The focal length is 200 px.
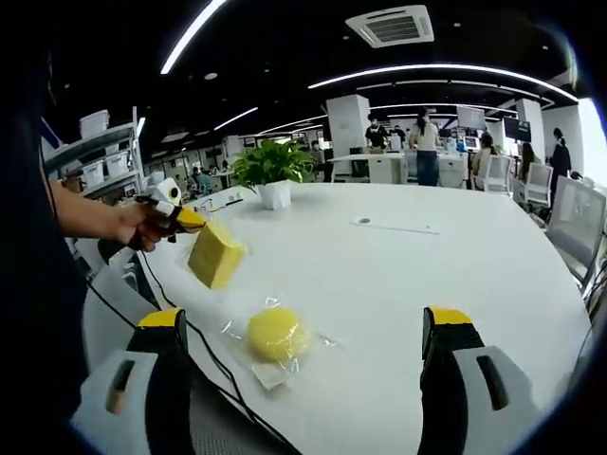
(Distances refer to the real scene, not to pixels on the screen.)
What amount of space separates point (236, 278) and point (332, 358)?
0.978ft

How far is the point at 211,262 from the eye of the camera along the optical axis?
254 millimetres

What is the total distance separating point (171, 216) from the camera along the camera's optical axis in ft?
0.93

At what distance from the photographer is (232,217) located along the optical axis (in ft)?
3.03

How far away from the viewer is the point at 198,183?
5328mm

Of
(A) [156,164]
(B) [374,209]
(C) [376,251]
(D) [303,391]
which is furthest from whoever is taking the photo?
(A) [156,164]

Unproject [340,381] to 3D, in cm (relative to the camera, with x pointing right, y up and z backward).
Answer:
(4.4, -19.5, -18.6)

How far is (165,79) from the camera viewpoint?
201.7 cm

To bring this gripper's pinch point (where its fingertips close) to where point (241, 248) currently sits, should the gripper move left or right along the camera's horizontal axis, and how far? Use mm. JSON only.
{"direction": "left", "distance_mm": 99}

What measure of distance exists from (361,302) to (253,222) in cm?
59.7

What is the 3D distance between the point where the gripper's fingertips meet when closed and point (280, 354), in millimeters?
149

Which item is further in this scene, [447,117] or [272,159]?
[447,117]

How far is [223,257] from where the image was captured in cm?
25.0

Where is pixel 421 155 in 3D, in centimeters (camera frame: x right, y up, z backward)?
(157.9, 91.3, -226.4)

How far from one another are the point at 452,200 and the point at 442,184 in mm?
2318

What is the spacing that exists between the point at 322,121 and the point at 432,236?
19.429 feet

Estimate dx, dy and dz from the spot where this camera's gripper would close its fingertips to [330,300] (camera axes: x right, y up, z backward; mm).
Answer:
(34, -82, -205)

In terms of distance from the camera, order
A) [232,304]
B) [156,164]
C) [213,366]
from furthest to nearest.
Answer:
[156,164] > [232,304] > [213,366]

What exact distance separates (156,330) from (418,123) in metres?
3.02

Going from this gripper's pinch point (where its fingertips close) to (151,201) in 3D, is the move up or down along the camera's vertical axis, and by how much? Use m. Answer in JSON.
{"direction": "up", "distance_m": 0.096}

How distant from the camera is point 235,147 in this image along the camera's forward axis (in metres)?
5.47

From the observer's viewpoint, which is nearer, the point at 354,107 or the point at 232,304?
the point at 232,304

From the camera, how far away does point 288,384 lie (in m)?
0.19

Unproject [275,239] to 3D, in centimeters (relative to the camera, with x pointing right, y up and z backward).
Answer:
(-9.1, -5.0, -61.2)

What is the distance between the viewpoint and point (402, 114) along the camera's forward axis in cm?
532.1

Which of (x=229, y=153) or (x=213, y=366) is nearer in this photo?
(x=213, y=366)

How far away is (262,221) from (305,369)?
642 mm
